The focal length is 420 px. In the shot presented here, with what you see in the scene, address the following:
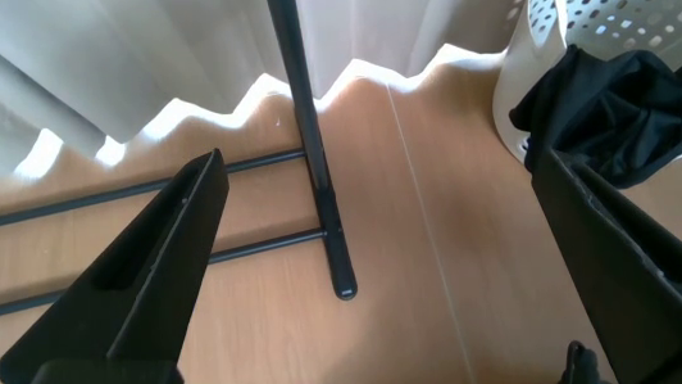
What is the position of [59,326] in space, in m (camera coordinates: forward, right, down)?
(0.130, -0.084, 0.040)

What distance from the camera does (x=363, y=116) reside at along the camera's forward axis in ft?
2.902

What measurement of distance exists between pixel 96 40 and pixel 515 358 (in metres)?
0.847

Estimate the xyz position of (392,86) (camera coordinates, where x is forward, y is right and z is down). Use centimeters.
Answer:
(90.6, 11.2, -22.8)

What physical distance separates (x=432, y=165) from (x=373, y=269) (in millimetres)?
239

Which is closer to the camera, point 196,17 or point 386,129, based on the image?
point 196,17

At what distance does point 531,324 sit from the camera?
2.442 feet

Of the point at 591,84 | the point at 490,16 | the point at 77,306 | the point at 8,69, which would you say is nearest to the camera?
the point at 77,306

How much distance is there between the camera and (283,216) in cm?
81.7

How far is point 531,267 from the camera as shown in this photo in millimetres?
775

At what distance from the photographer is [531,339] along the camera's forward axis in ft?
2.417

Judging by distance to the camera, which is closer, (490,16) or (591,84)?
(591,84)

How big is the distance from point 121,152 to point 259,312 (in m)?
0.439

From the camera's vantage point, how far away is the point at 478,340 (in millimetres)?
740

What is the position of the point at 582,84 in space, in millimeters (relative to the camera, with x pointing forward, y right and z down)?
(492, 288, -129)

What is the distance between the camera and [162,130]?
886 mm

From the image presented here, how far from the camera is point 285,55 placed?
40.1 cm

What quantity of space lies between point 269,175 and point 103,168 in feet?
1.118

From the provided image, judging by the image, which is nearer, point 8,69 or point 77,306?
point 77,306

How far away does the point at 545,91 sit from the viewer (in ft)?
1.741

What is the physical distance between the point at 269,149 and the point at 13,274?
0.524m

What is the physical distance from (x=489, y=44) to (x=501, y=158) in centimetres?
24.1

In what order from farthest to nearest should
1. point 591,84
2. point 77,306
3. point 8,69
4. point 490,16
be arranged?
point 490,16
point 8,69
point 591,84
point 77,306
